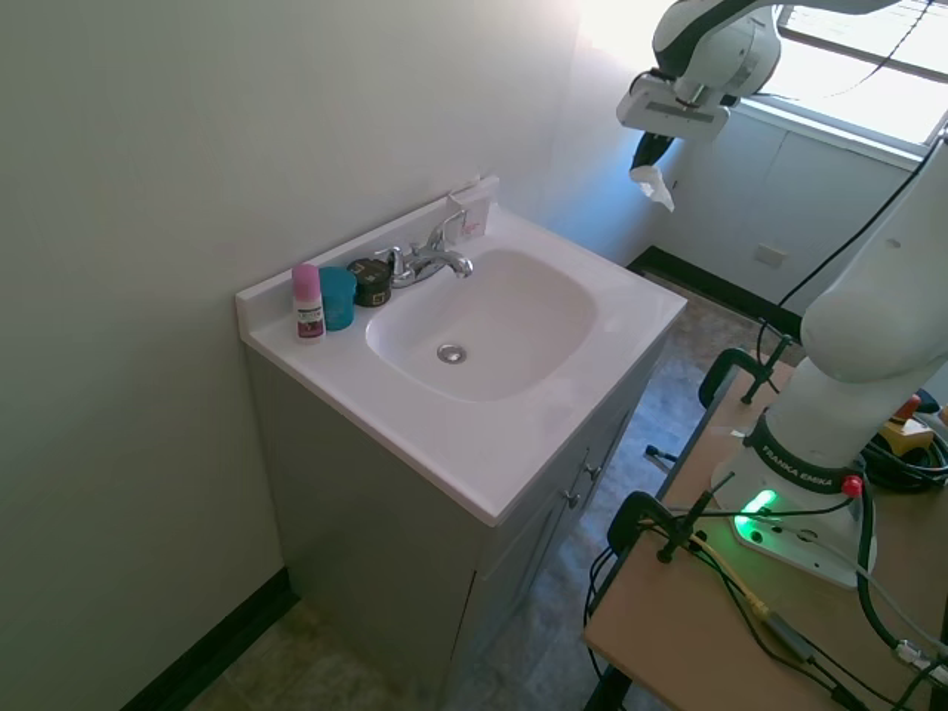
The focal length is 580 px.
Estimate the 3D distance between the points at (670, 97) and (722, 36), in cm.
17.0
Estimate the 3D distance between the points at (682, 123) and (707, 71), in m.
0.19
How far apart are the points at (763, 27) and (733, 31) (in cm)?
5.3
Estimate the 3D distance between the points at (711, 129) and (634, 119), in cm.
15.6
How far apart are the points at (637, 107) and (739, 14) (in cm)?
25.4
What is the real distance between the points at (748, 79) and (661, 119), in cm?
18.1
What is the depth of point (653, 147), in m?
1.04
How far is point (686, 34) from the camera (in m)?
0.77
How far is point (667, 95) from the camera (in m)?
0.95
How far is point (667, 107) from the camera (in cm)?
97.3
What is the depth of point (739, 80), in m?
0.82
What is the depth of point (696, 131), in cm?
102.1
